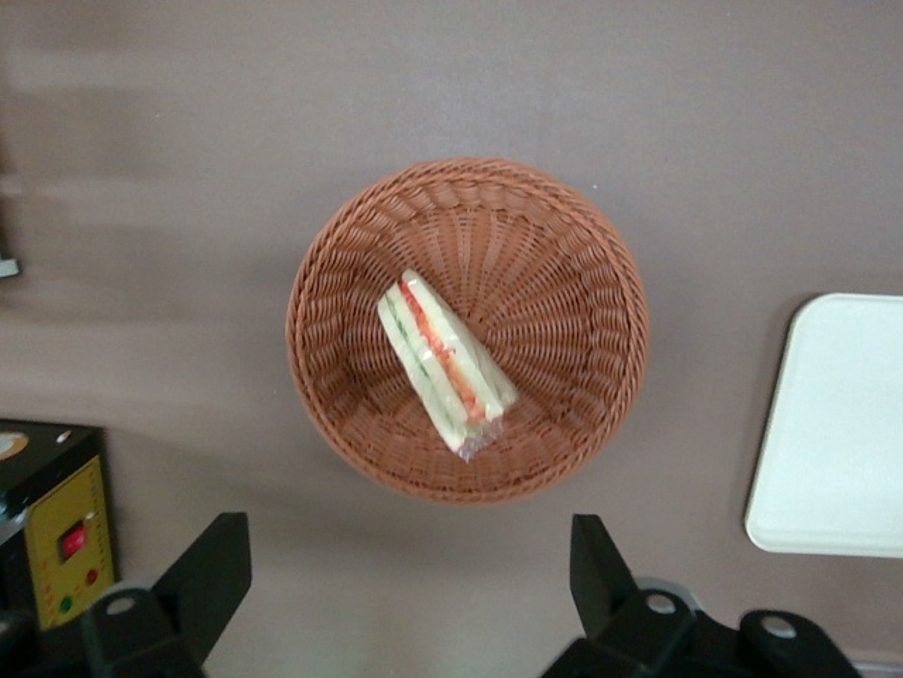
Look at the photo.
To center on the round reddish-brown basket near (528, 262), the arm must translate right.
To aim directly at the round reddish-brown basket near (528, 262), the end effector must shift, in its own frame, up.
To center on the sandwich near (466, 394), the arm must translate right.
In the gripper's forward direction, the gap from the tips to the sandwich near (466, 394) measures 9 inches.
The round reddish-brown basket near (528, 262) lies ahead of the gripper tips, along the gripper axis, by 12 inches.
